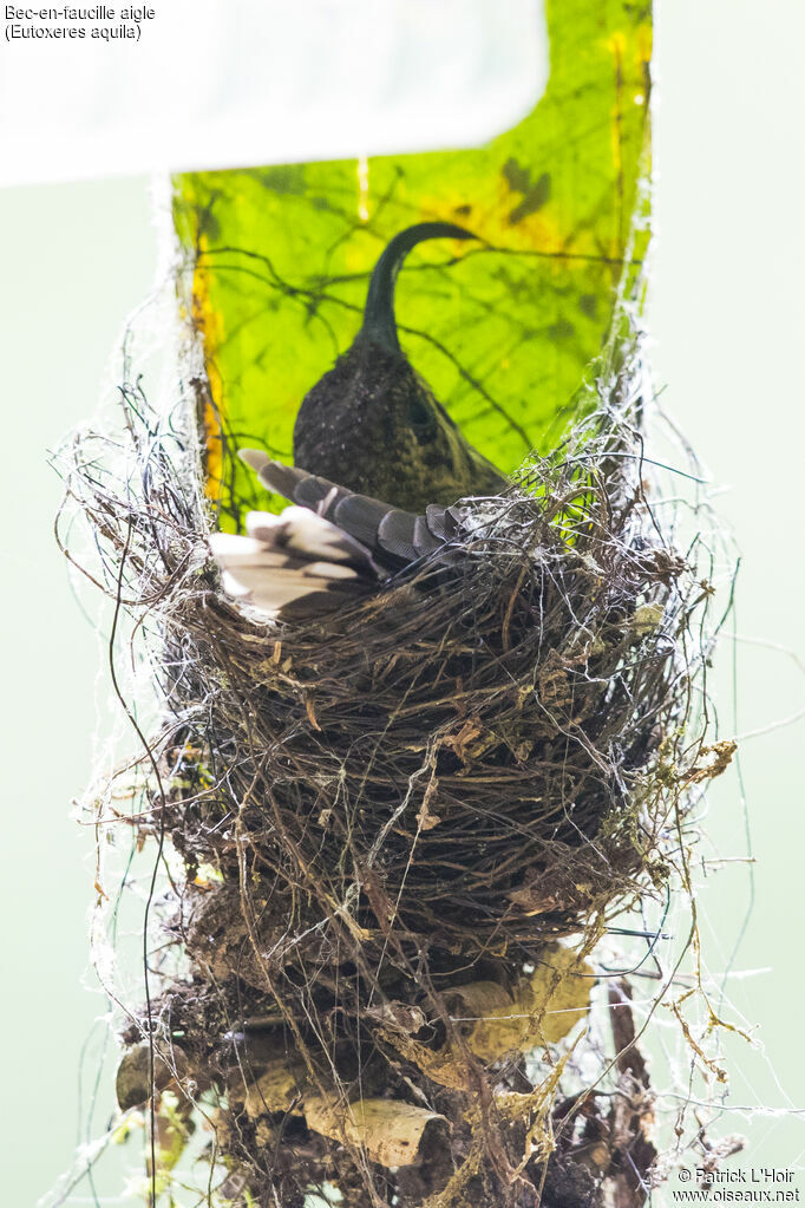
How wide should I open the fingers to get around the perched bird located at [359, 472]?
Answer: About 0.041 m
